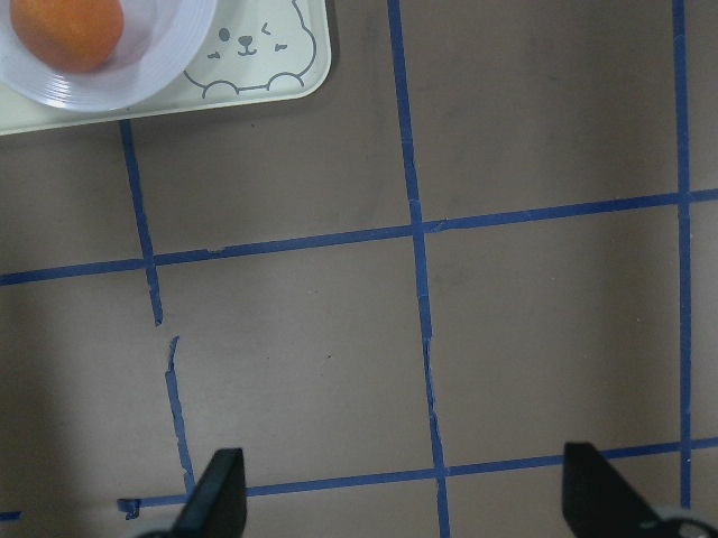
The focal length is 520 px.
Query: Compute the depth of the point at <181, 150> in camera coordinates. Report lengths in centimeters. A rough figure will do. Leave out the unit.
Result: 46
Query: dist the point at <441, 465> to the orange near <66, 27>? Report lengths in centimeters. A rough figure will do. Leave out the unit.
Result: 49
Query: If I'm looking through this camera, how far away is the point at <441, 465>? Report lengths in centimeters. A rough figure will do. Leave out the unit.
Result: 50
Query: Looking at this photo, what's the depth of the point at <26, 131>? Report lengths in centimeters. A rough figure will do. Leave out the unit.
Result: 46
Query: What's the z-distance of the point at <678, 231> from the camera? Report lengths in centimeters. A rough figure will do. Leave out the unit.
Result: 46
